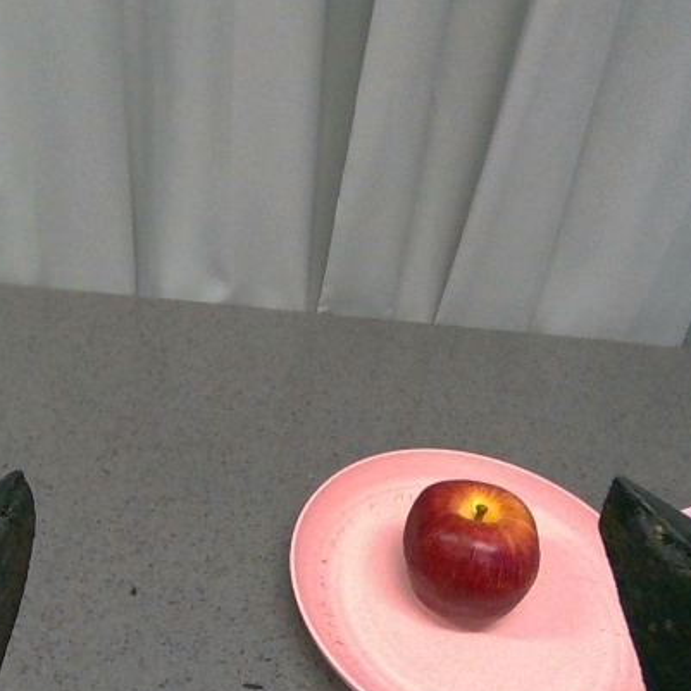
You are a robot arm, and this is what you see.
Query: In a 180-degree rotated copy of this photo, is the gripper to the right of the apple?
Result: Yes
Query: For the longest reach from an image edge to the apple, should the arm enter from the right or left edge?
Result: Left
